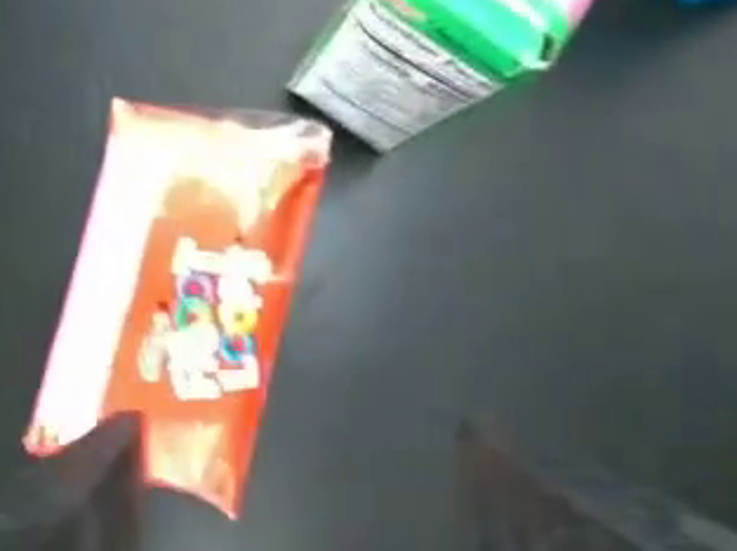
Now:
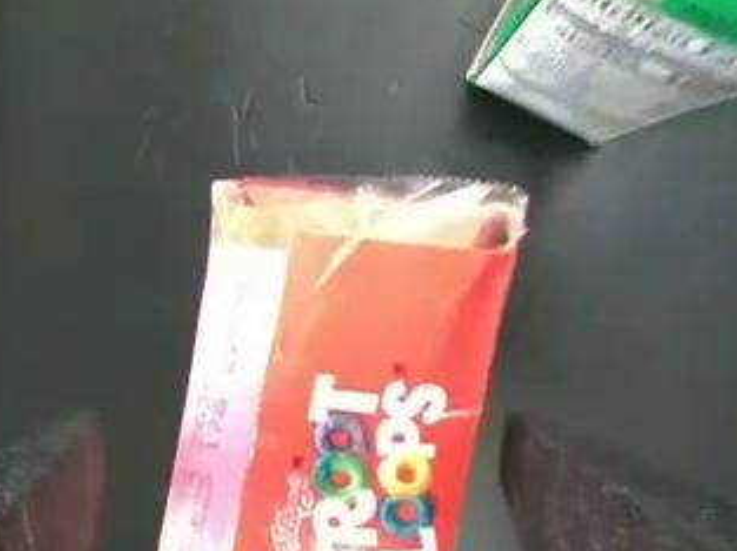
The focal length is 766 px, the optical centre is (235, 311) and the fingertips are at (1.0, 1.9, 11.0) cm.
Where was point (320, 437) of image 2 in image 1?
[180, 286]
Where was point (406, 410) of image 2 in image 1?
[243, 271]
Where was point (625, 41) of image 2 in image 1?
[400, 54]
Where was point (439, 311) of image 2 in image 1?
[270, 200]
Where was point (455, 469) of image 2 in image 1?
[275, 320]
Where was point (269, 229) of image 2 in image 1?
[155, 137]
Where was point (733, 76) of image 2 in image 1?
[464, 86]
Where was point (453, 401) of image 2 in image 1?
[276, 268]
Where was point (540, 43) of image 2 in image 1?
[345, 53]
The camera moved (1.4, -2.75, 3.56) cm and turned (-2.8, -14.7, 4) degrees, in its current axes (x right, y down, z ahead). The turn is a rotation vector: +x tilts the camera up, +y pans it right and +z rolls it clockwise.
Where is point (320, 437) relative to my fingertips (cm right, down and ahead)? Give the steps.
Match in image 1: (180, 286)
Lens distortion: small
Corrected for the turn = (180, 286) rotated by (2.8, 14.7, -4) degrees = (375, 245)
Shift in y = 245 - 437 = -192 px
Pixels from centre = 245 - 311 = -66 px
Depth = (focal length * move down - pixels from centre * move ahead) / shift = (766 * (-2.75) - (-66) * 3.56) / (-192) = (-2106.5 - (-234.96)) / (-192) = -1871.54 / (-192) = 9.7 cm
Right of the camera = (x - centre x) * depth / focal length = (320 - 235) * 9.7 / 766 = 1.1 cm
Down from the camera = (y - centre y) * depth / focal length = (437 - 311) * 9.7 / 766 = 1.6 cm
From the fingertips = (right, down, depth) - fingertips = (1.1, 1.6, 9.7) - (1.0, 1.9, 11.0) = (0.1, -0.3, -1.3) cm
Between the fingers? yes
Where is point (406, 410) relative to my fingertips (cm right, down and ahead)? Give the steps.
Match in image 1: (243, 271)
Lens distortion: small
Corrected for the turn = (243, 271) rotated by (2.8, 14.7, -4) degrees = (440, 223)
Shift in y = 223 - 410 = -187 px
Pixels from centre = 223 - 311 = -88 px
Depth = (focal length * move down - pixels from centre * move ahead) / shift = (766 * (-2.75) - (-88) * 3.56) / (-187) = (-2106.5 - (-313.28)) / (-187) = -1793.22 / (-187) = 9.6 cm
Right of the camera = (x - centre x) * depth / focal length = (406 - 235) * 9.6 / 766 = 2.1 cm
Down from the camera = (y - centre y) * depth / focal length = (410 - 311) * 9.6 / 766 = 1.2 cm
From the fingertips = (right, down, depth) - fingertips = (2.1, 1.2, 9.6) - (1.0, 1.9, 11.0) = (1.1, -0.7, -1.4) cm
Between the fingers? maybe
